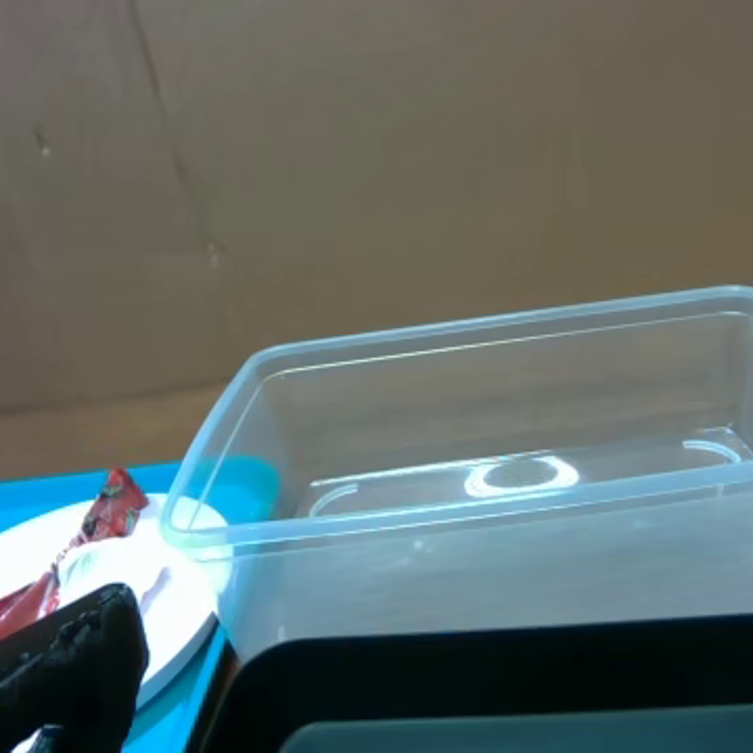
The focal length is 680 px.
Prompt: Please report the distance between the fingertips and the plate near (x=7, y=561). Answer in a sentence.
Response: The Euclidean distance from the gripper fingertips to the plate is 41.1 cm.

